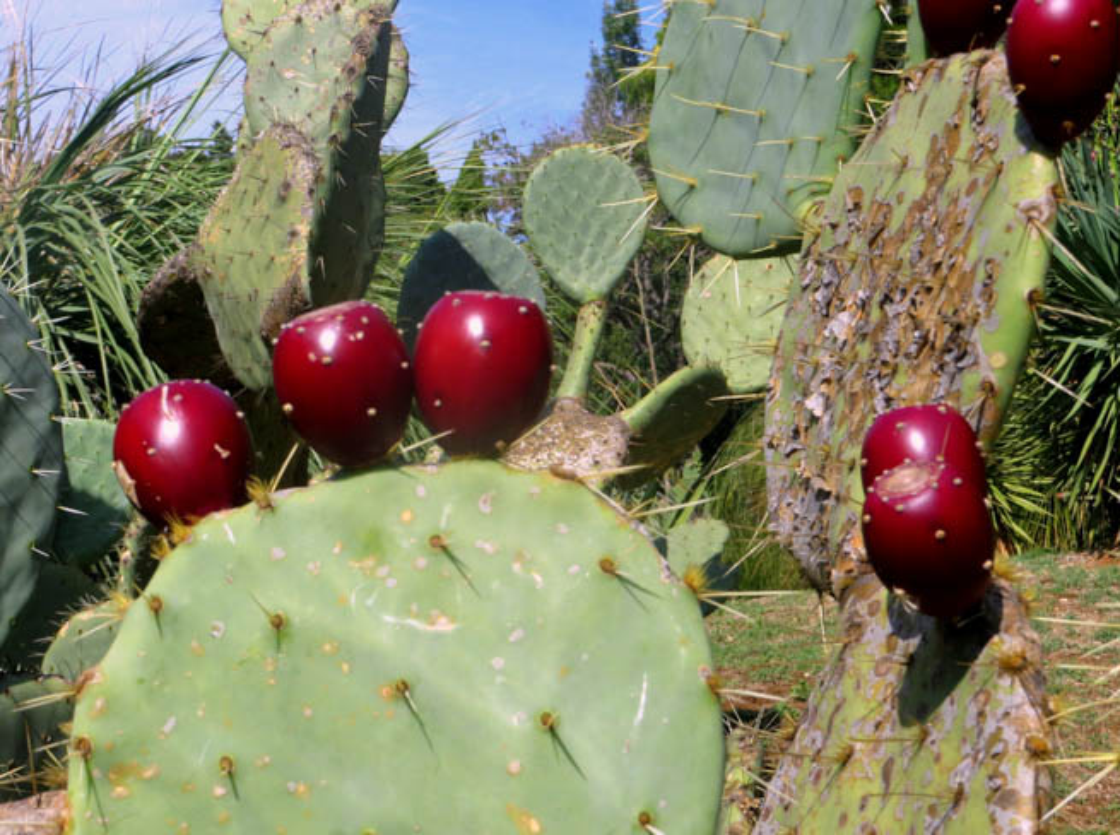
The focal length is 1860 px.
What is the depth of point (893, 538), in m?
0.791
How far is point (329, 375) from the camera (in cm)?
74.7
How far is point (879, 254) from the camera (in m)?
1.001
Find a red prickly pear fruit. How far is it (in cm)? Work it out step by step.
Position in the image: (344, 380)
Edges: (324, 308), (368, 462)
Span in the image = sqrt((368 - 324)^2 + (462 - 308)^2) = 160 px
Physical span ≈ 6.5 cm
Depth = focal length * physical span / span in the image = 1860 * 6.5 / 160 = 75.6 cm
